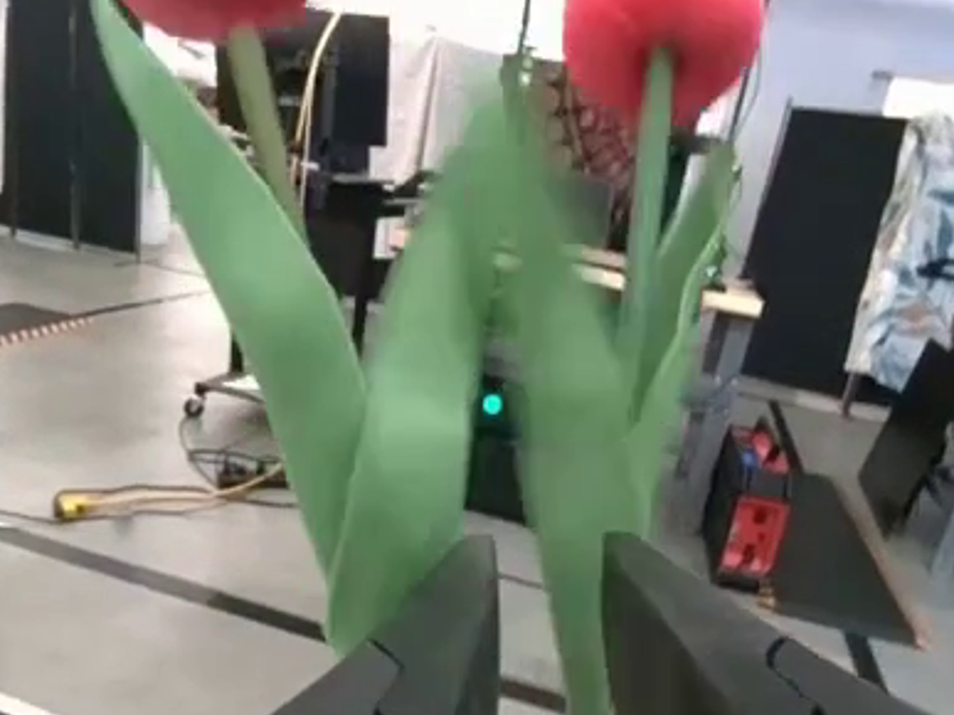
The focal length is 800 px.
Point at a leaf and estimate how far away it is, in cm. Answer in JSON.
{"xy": [269, 284], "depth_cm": 10.6}
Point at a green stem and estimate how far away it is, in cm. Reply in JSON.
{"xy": [247, 53], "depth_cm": 11.8}
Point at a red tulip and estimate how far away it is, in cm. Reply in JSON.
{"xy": [701, 23], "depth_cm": 12.4}
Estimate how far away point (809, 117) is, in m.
4.972
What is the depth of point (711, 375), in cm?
288.1
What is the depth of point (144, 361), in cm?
363.5
